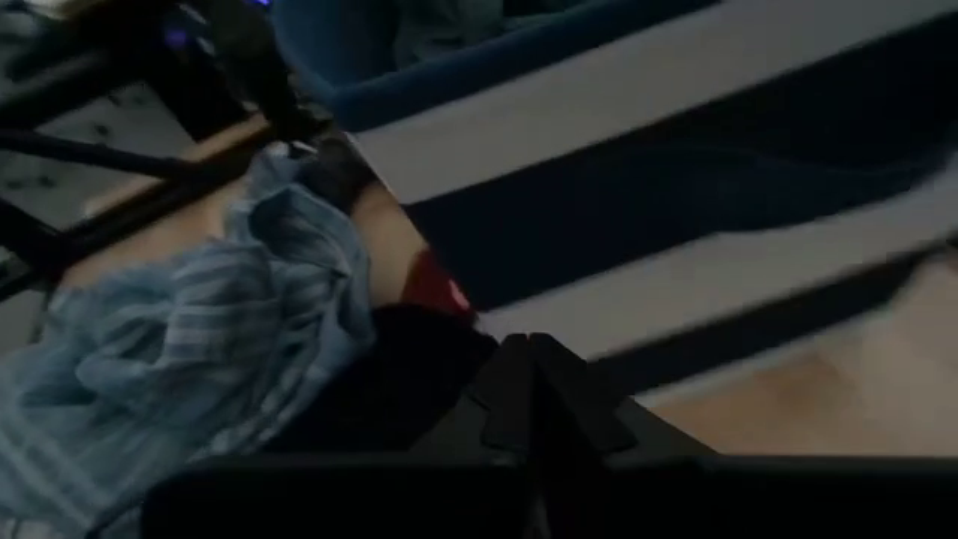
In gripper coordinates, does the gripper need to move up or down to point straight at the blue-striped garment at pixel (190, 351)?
down
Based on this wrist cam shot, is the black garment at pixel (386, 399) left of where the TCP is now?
yes
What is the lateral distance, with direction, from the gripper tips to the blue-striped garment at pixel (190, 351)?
left 17.1 centimeters
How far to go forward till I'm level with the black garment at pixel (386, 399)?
about 17.1 centimeters
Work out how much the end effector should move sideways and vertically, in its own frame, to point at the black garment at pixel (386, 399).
left 7.4 centimeters, down 13.3 centimeters
